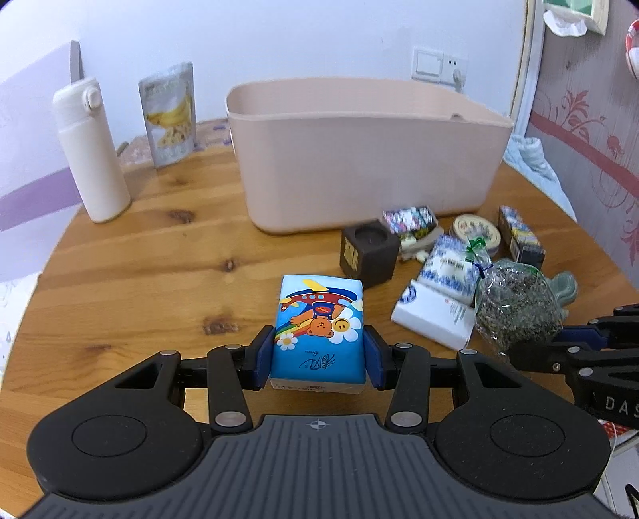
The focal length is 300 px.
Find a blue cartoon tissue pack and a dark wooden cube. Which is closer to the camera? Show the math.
Blue cartoon tissue pack: at (318, 352), depth ≈ 12.7 cm
Dark wooden cube: at (369, 247), depth ≈ 21.4 cm
Compare the depths: 12.7 < 21.4
Answer: blue cartoon tissue pack
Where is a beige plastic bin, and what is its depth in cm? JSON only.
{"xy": [329, 152], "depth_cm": 22.9}
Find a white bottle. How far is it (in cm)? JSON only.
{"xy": [92, 183], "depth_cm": 25.9}
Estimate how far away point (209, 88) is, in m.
0.543
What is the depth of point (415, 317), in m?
0.199
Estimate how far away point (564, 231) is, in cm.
30.9
